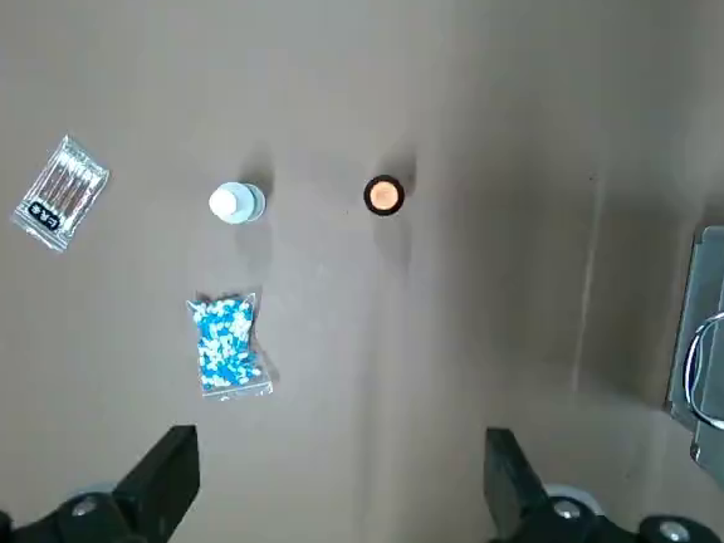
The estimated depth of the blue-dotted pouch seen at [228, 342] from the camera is 0.623 m.
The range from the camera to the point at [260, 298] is 0.626 m.
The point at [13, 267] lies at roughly 0.631 m from the camera.
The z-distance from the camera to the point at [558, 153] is 0.587 m.
